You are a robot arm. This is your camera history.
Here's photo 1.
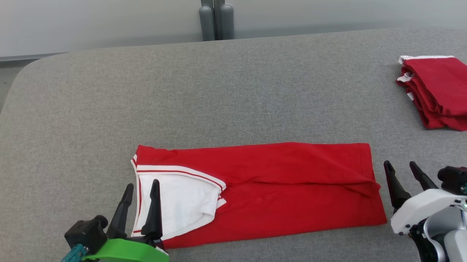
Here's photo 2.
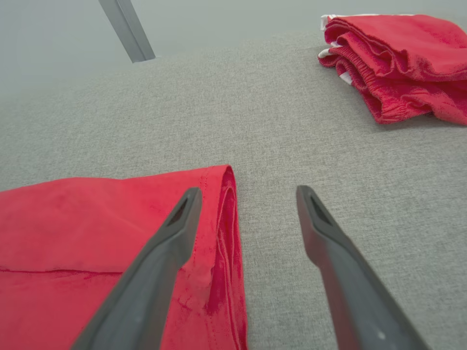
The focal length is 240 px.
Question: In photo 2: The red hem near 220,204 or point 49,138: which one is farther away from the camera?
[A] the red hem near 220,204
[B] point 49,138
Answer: B

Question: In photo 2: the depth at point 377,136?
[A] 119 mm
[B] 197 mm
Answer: B

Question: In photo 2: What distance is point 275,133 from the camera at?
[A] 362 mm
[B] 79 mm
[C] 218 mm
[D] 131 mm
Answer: C

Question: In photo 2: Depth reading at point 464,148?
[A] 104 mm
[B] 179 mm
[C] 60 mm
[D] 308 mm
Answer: B

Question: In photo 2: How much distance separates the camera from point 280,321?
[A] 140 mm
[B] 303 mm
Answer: A

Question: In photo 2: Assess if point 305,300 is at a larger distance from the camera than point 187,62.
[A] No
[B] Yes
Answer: A

